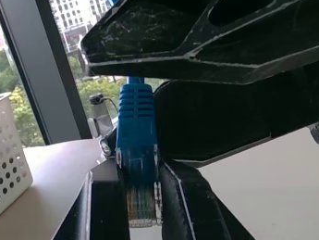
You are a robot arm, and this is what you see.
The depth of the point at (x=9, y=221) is 16.3 inches.
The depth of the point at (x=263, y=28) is 2.8 inches.
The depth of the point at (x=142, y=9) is 3.2 inches.
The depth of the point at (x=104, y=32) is 3.2 inches.
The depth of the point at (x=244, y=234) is 2.6 inches.
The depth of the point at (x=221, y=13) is 2.9 inches.
